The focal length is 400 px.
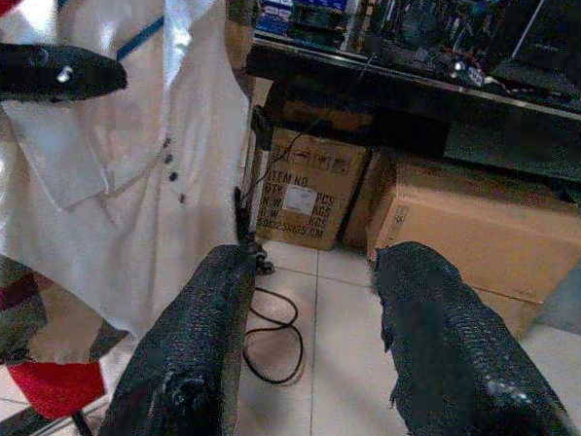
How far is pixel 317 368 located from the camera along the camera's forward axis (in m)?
0.953

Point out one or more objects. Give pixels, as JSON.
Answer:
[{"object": "dark desk", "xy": [415, 97]}]

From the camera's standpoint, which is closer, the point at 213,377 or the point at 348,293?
the point at 213,377

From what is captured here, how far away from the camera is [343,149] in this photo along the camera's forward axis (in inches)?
44.26

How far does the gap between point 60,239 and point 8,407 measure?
0.723 meters

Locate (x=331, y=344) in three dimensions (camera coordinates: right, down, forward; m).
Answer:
(0.105, 0.326, 1.013)

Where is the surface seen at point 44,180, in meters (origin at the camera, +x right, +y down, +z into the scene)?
(-0.176, -0.027, 0.277)

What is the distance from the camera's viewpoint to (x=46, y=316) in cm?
37.2

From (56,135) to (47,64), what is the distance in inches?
2.31

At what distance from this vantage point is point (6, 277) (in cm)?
30.9

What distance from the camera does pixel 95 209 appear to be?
1.065 ft

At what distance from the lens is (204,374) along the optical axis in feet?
0.195

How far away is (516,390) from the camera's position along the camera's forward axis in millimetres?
56

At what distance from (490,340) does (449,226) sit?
3.017ft

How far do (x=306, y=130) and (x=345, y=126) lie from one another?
12.1cm

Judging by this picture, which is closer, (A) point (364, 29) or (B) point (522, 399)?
(B) point (522, 399)

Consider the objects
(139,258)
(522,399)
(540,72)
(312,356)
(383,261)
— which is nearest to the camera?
(522,399)

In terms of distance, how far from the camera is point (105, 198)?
0.329 meters
